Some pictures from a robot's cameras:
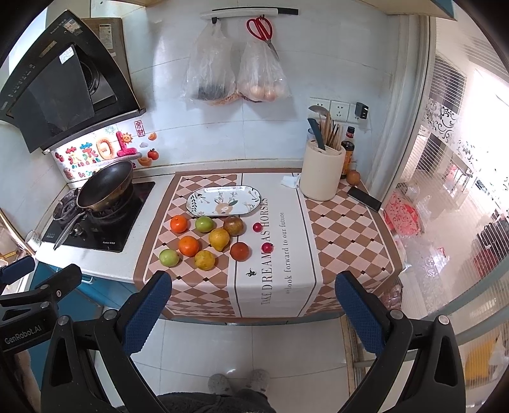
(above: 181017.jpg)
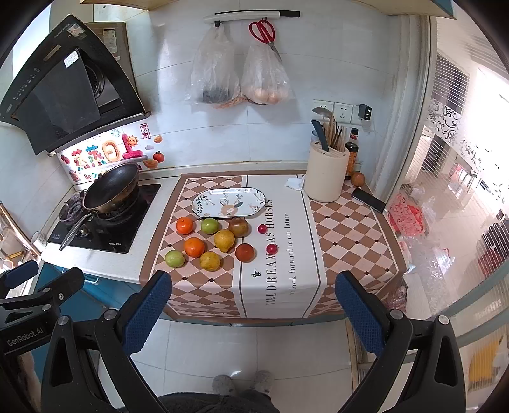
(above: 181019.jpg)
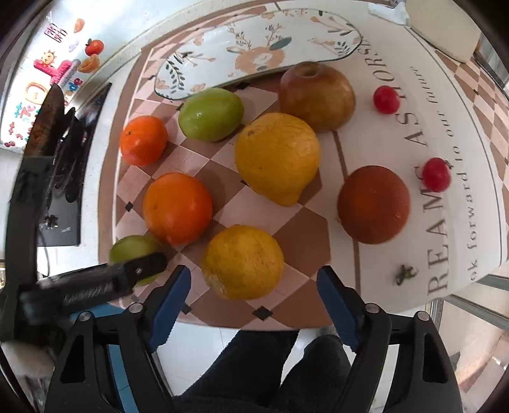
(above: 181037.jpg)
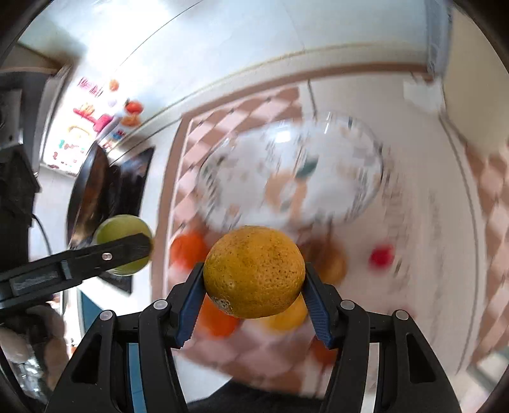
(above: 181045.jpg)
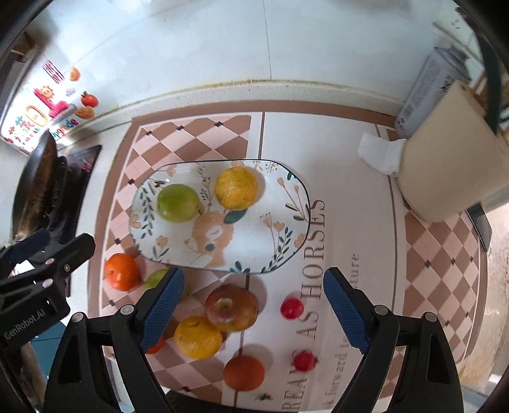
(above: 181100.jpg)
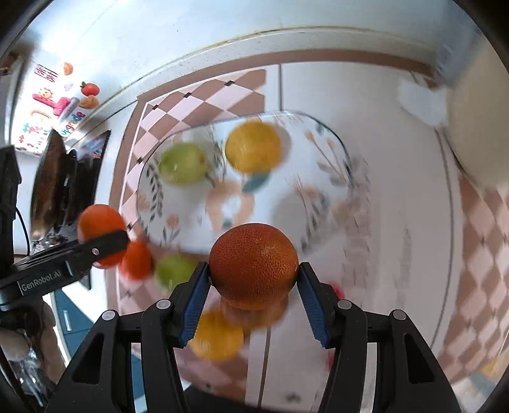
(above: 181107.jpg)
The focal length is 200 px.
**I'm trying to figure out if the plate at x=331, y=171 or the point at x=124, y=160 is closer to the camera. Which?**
the plate at x=331, y=171

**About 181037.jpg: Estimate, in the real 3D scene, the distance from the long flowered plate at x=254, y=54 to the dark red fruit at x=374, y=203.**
around 22.5 centimetres

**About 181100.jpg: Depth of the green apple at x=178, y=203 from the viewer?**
around 25.0 centimetres

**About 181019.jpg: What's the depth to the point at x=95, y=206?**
around 65.8 centimetres

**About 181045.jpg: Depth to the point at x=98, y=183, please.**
around 34.1 centimetres

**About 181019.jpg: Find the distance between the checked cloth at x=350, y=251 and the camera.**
around 56.9 centimetres

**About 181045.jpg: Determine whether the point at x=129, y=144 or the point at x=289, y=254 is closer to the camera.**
the point at x=289, y=254

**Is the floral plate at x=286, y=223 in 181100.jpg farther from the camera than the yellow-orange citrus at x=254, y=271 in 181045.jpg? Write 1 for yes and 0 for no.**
1

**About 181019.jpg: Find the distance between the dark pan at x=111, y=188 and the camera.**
around 76.0 centimetres

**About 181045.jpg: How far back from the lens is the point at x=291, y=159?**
around 27.2 centimetres

